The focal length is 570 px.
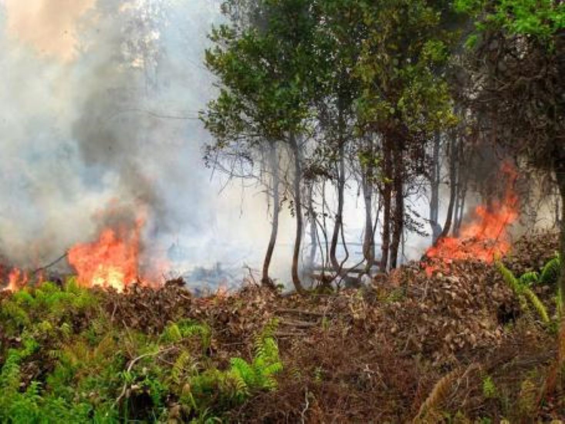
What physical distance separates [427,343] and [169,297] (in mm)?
3631

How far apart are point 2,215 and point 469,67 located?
18606 mm

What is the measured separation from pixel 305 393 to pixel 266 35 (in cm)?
1019

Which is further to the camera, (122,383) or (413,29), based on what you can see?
(413,29)

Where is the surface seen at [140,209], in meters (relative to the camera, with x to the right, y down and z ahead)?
(-6.10, -0.09, 24.56)

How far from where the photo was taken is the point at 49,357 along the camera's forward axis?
21.9 feet

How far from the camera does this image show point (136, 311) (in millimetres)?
8001

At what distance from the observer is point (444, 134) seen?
60.0 feet

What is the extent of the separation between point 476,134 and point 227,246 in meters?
23.4

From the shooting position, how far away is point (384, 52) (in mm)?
11788

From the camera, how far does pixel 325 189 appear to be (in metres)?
35.0

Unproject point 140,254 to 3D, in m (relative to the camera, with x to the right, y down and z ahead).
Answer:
(-5.64, 1.70, 22.63)

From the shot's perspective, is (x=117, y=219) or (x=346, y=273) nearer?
(x=346, y=273)

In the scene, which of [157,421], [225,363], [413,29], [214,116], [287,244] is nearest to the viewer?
[157,421]

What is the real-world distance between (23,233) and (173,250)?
757 centimetres

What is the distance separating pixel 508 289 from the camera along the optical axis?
8.12 metres

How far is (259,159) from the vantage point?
22.4m

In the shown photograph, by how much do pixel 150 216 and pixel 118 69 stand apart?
7165mm

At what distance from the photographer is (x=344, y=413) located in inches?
201

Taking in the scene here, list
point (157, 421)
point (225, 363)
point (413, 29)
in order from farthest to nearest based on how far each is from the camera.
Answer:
point (413, 29) → point (225, 363) → point (157, 421)

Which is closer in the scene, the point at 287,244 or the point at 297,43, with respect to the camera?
the point at 297,43

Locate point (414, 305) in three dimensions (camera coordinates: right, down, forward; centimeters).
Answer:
(169, 120, 728)

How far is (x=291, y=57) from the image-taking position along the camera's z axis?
45.0ft
